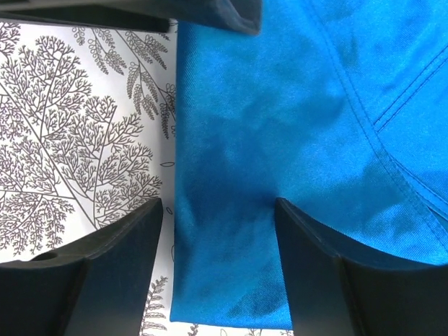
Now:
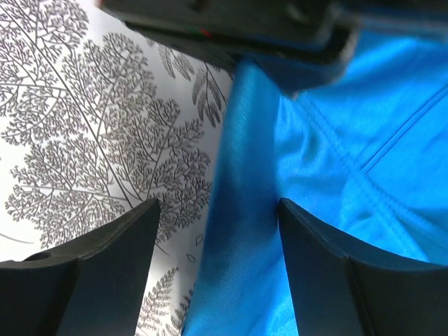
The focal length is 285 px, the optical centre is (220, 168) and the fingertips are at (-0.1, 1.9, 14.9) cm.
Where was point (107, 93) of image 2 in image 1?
[45, 95]
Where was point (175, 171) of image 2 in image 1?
[119, 168]
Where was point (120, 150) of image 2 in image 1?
[63, 149]
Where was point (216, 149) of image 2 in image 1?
[157, 142]
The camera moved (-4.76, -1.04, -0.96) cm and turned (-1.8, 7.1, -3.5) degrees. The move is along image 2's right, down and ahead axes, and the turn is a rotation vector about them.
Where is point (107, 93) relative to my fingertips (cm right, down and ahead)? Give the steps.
In image 1: (45, 95)
Lens distortion: small
With the camera's turn undone = (45, 95) rotated by (1.8, -7.1, 3.5) degrees = (-4, 65)
Disparity in x = -4 − 107 = -111 px
Pixels from centre = -4 − 220 = -224 px
Depth = (focal length × move right − pixels from centre × move ahead) ÷ disparity = (285 × (-4.76) − (-224) × (-0.96)) ÷ (-111) = (-1356.6 − 215.04) ÷ (-111) = -1571.64 ÷ (-111) = 14.2 cm
Right of the camera = (x − centre x) × depth ÷ focal length = (107 − 220) × 14.2 ÷ 285 = -5.6 cm
Down from the camera = (y − centre y) × depth ÷ focal length = (93 − 168) × 14.2 ÷ 285 = -3.7 cm
Offset = (right, down, depth) − fingertips = (-5.6, -3.7, 14.2) − (-0.1, 1.9, 14.9) = (-5.5, -5.6, -0.7) cm
Is that point where the fingertips would close? no
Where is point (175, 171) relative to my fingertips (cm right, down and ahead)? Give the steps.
In image 1: (119, 168)
Lens distortion: small
With the camera's turn undone = (119, 168) rotated by (1.8, -7.1, 3.5) degrees = (78, 151)
Disparity in x = 78 − 175 = -97 px
Pixels from centre = 78 − 220 = -142 px
Depth = (focal length × move right − pixels from centre × move ahead) ÷ disparity = (285 × (-4.76) − (-142) × (-0.96)) ÷ (-97) = (-1356.6 − 136.32) ÷ (-97) = -1492.92 ÷ (-97) = 15.4 cm
Right of the camera = (x − centre x) × depth ÷ focal length = (175 − 220) × 15.4 ÷ 285 = -2.4 cm
Down from the camera = (y − centre y) × depth ÷ focal length = (171 − 168) × 15.4 ÷ 285 = 0.2 cm
Offset = (right, down, depth) − fingertips = (-2.4, 0.2, 15.4) − (-0.1, 1.9, 14.9) = (-2.3, -1.7, 0.5) cm
Is that point where the fingertips would close? no
